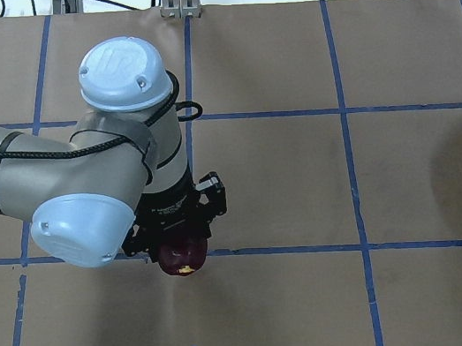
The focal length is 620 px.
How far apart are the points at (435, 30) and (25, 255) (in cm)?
76.5
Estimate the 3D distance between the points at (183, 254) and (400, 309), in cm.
31.0
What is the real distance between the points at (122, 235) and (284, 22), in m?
0.692
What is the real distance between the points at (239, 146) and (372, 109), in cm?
21.9
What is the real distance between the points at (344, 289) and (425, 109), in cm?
33.4
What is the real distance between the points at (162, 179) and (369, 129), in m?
0.467
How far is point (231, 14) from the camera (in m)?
1.064
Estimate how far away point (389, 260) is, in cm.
86.3
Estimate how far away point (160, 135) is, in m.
0.550
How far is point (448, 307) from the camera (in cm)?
83.2
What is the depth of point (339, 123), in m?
0.960
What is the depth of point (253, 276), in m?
0.863
